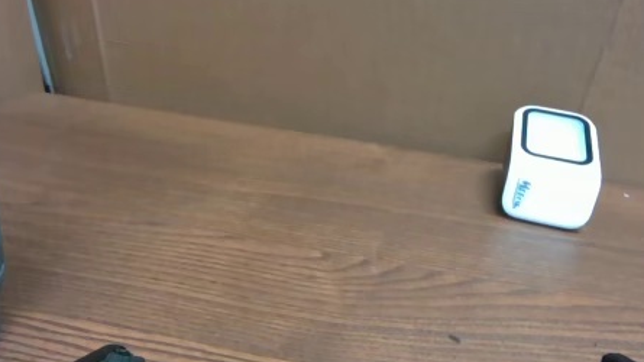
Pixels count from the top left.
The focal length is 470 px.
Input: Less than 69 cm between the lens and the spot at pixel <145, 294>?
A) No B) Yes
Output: B
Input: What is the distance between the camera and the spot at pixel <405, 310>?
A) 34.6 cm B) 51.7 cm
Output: A
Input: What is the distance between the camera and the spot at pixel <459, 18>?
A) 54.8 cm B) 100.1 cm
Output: A
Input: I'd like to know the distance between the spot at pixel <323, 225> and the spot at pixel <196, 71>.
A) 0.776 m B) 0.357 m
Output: B
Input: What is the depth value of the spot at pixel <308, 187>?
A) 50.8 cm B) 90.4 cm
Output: A
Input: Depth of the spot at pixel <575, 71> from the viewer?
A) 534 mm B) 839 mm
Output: A
